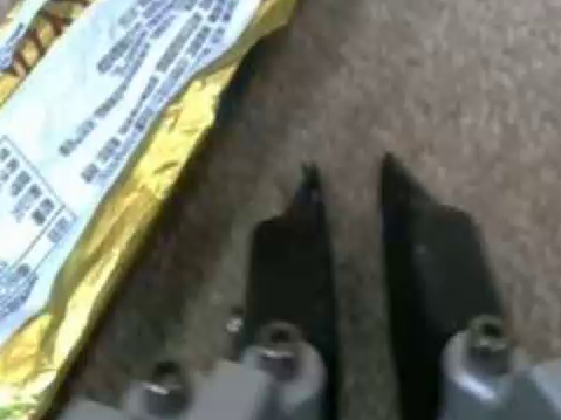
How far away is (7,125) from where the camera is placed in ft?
0.42

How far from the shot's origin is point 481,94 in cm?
13.0

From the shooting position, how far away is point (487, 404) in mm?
81

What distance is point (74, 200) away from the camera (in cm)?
11.9

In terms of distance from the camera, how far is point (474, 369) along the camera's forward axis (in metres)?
0.08

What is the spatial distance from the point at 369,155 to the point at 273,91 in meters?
0.03

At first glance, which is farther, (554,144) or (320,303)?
(554,144)

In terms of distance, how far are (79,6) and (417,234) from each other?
0.09m

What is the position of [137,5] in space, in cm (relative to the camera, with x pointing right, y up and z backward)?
(-3.4, 3.7, -13.7)

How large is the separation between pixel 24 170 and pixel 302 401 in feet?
0.25

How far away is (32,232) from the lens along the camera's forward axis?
117 mm

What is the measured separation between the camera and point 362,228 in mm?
127

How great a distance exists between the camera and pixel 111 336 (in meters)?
0.13

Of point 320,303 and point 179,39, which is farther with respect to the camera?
point 179,39

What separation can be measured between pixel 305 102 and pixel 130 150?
4.1 centimetres

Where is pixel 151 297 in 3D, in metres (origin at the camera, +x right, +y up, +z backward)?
(-0.029, -0.015, -0.130)

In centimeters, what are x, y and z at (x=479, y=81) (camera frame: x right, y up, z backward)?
(4.6, 2.2, -13.1)

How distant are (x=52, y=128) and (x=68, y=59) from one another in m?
0.01

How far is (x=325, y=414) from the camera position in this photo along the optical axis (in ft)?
0.28
